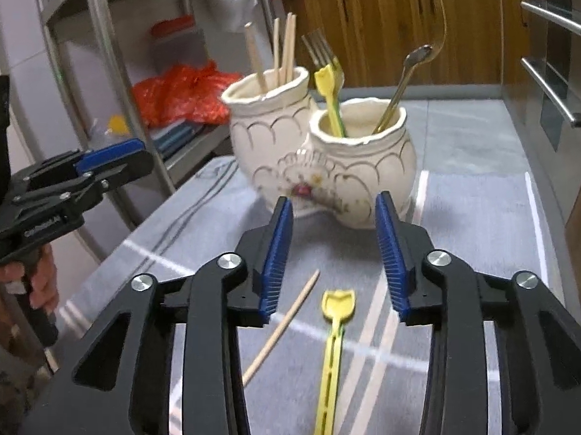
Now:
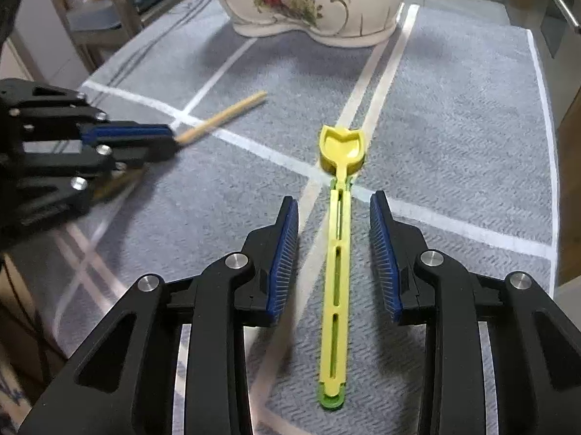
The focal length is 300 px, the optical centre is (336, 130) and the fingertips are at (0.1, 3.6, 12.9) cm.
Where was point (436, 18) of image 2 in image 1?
[445, 185]
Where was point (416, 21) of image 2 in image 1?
[427, 191]
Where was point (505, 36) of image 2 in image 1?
[505, 187]
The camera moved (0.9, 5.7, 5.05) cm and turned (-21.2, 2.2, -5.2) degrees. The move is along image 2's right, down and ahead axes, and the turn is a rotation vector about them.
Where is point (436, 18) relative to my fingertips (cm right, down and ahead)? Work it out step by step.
Same point in image 1: (445, 185)
Lens distortion: too large to triangulate
Estimated depth ≈ 25.1 cm
Right of the camera ≈ 9.3 cm
Down from the camera ≈ -10.3 cm
From the fingertips = (right, down, depth) - fingertips = (9.3, -10.3, 25.1) - (0.1, 3.6, 12.9) = (9.2, -13.9, 12.2) cm
Is that point where the fingertips would close? no
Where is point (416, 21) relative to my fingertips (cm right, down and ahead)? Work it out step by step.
Same point in image 1: (427, 191)
Lens distortion: too large to triangulate
Estimated depth ≈ 25.0 cm
Right of the camera ≈ 7.2 cm
Down from the camera ≈ -9.8 cm
From the fingertips = (right, down, depth) - fingertips = (7.2, -9.8, 25.0) - (0.1, 3.6, 12.9) = (7.1, -13.4, 12.1) cm
Is that point where the fingertips would close? no
